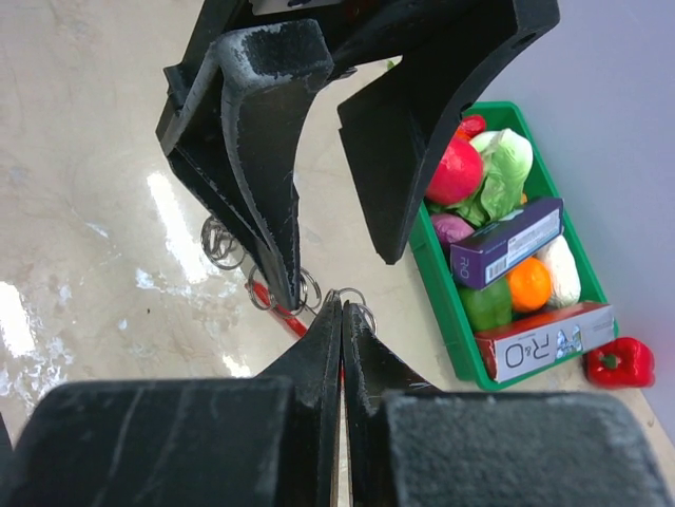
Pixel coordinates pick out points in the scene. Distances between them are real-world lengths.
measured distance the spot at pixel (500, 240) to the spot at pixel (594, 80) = 26.8 cm.
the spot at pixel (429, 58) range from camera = 13.6 cm.
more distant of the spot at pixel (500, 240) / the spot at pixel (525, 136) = The spot at pixel (525, 136).
